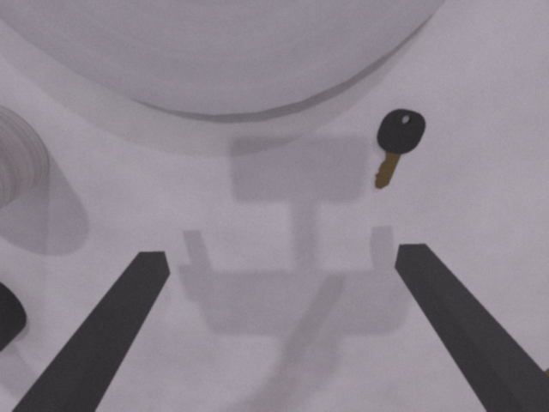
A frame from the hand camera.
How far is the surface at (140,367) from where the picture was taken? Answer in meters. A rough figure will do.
Approximately 0.23 meters.
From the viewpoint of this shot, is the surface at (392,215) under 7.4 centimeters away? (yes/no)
No
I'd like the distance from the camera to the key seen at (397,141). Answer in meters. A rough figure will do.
Around 0.12 meters.
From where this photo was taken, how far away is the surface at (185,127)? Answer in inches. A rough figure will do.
Maybe 5 inches.
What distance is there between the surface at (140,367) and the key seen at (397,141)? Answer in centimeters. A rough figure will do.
27 centimeters or so.
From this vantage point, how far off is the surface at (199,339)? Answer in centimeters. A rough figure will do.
Estimated at 21 centimeters.
